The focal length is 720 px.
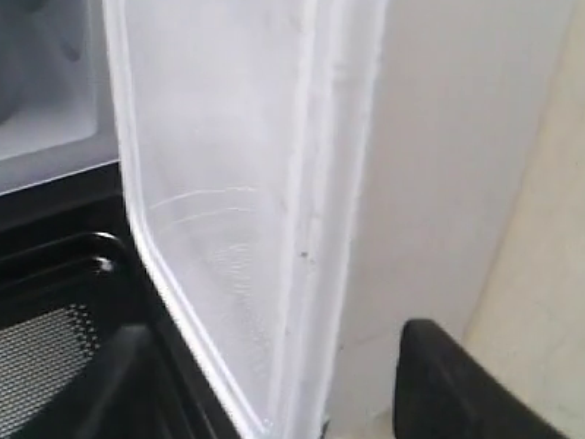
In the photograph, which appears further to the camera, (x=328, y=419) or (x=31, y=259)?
(x=31, y=259)

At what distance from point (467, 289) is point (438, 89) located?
0.079m

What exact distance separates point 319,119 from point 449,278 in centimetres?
7.9

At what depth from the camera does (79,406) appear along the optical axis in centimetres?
8.9

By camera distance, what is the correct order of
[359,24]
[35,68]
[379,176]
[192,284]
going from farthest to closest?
[35,68]
[192,284]
[379,176]
[359,24]

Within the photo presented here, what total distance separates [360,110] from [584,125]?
0.199ft

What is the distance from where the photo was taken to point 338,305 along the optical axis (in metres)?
0.160

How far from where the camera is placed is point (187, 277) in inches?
9.80

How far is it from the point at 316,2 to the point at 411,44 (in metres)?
0.020

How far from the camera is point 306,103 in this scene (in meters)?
0.137

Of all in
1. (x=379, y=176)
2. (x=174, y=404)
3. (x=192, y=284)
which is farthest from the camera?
(x=174, y=404)

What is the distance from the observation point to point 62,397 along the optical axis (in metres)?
0.091

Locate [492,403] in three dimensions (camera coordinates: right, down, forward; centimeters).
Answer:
(2.5, 2.3, 9.3)

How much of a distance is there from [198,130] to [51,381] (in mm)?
161

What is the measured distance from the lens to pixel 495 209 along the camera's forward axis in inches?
7.43

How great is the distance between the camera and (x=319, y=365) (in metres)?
0.174

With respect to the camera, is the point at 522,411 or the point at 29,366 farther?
the point at 29,366

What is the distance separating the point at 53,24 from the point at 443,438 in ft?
1.106

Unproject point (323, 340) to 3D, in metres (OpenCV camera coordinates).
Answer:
(0.007, 0.028, 0.168)

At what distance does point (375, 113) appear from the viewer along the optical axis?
0.437ft

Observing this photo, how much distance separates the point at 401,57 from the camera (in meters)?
0.131

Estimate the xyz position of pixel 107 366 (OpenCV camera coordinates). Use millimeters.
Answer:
(-25, 20, 99)

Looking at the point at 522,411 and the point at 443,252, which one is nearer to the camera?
the point at 522,411
